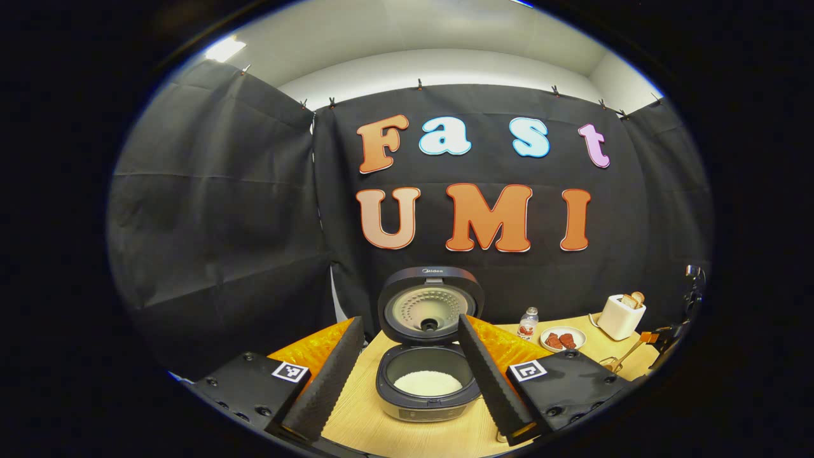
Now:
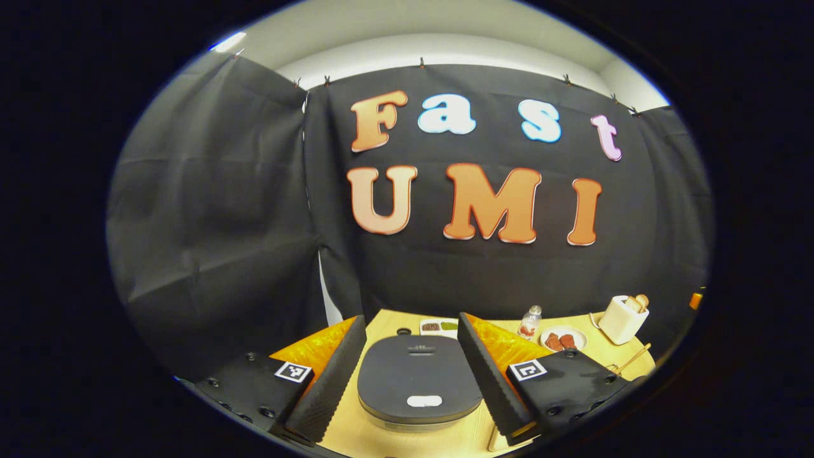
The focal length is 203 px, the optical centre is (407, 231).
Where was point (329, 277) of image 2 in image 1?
[340, 290]
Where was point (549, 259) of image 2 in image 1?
[544, 265]
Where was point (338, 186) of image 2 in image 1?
[348, 205]
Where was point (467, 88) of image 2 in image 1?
[462, 110]
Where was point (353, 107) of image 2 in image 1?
[359, 130]
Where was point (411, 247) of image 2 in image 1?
[416, 260]
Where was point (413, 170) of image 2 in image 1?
[417, 191]
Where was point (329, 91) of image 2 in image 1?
[334, 113]
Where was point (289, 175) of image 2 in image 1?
[301, 195]
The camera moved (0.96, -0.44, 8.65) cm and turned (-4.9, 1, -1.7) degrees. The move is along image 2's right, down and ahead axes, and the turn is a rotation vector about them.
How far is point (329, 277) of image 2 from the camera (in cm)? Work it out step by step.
In image 1: (340, 290)
Lens distortion: too large to triangulate
Estimated depth ≈ 101.6 cm
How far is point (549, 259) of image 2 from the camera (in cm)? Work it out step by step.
In image 1: (544, 265)
Lens distortion: too large to triangulate
Estimated depth ≈ 67.1 cm
